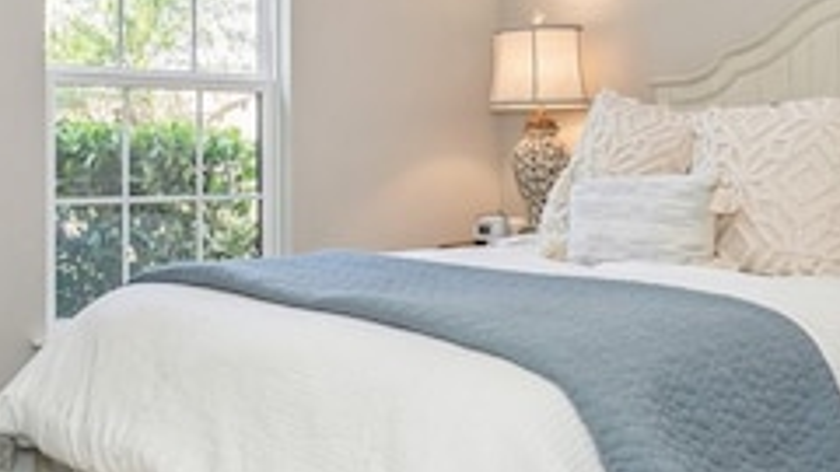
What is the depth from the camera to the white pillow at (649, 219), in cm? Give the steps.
Opposite edges: (565, 220), (716, 219)
Physical size parallel to the image plane ~ 35.4 cm
Apparent size = sqrt((716 - 565)**2 + (220 - 219)**2) = 151 px
Focal length ~ 1130 px
Distance = focal length * physical size / apparent size = 1130 * 35.4 / 151 = 264.9 cm
